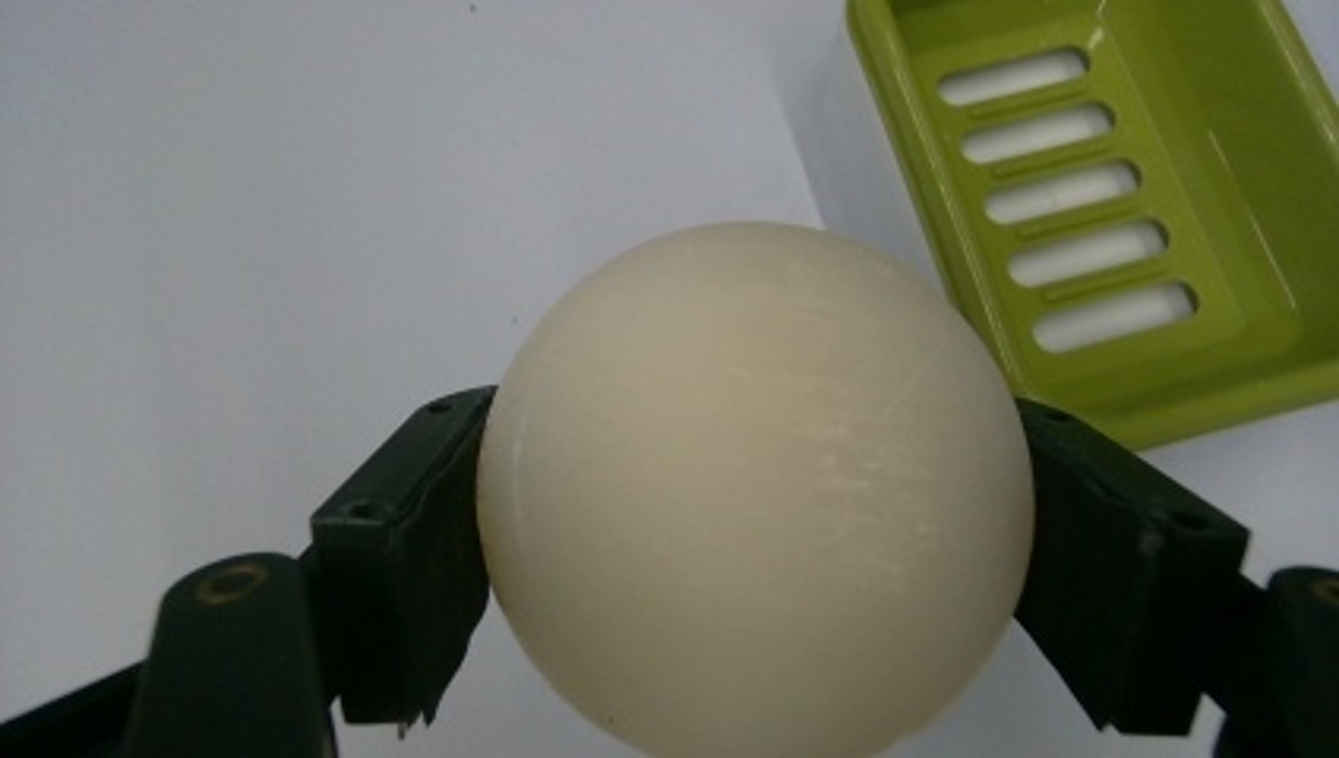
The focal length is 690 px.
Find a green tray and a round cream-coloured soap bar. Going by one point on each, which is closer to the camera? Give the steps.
Green tray: at (1113, 127), depth: about 17.7 cm
Round cream-coloured soap bar: at (756, 475), depth: about 7.1 cm
Depths: 7.1 < 17.7
Closer: round cream-coloured soap bar
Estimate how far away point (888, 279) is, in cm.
7.9
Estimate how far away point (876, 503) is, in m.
0.071
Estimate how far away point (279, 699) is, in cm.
5.0
